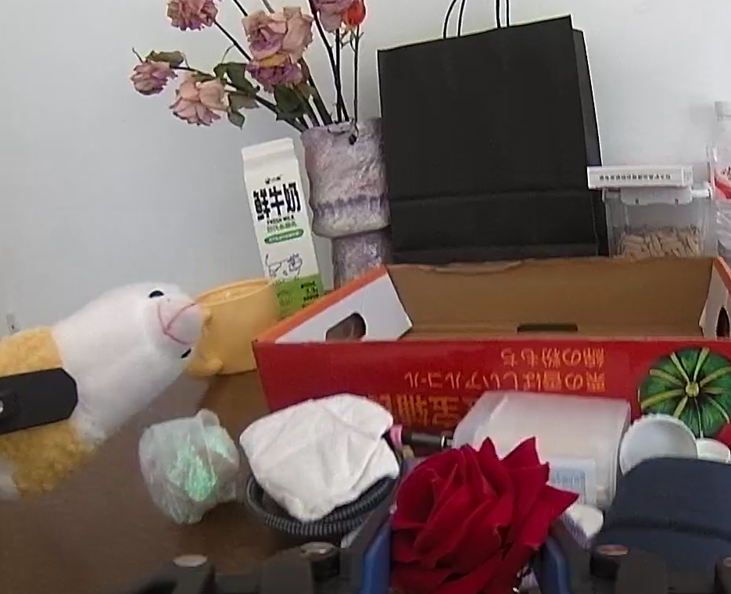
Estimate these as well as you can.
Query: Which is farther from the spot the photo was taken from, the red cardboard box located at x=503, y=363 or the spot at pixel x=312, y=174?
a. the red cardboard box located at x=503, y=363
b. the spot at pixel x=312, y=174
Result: b. the spot at pixel x=312, y=174
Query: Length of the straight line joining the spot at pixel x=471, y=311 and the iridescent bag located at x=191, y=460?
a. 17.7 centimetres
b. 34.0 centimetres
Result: b. 34.0 centimetres
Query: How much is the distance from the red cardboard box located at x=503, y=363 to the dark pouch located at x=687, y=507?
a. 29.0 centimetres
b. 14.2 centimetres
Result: b. 14.2 centimetres
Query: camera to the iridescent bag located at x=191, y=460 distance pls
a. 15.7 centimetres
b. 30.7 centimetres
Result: b. 30.7 centimetres
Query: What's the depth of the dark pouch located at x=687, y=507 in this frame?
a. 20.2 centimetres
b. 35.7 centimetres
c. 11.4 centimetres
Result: a. 20.2 centimetres
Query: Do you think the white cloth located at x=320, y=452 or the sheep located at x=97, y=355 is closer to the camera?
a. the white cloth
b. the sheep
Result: b. the sheep
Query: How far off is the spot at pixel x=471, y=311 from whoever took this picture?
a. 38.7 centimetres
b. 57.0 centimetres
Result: b. 57.0 centimetres
